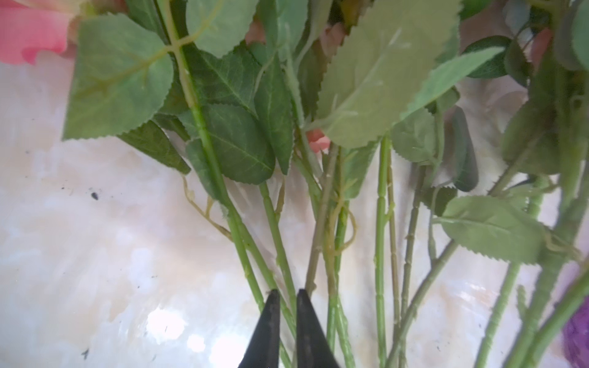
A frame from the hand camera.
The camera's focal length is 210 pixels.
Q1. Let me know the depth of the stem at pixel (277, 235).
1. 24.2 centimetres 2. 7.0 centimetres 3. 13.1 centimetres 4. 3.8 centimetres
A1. 3.

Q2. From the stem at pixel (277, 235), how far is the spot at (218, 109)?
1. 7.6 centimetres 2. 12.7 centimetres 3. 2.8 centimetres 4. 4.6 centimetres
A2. 1.

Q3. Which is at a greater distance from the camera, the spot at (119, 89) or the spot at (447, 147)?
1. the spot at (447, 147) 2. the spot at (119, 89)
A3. 1.

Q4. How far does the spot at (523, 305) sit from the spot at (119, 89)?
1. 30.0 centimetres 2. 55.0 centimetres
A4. 1.

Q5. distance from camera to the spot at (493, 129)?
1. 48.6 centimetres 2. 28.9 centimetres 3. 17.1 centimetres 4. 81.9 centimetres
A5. 3.

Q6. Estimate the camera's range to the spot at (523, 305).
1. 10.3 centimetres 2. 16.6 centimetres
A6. 2.

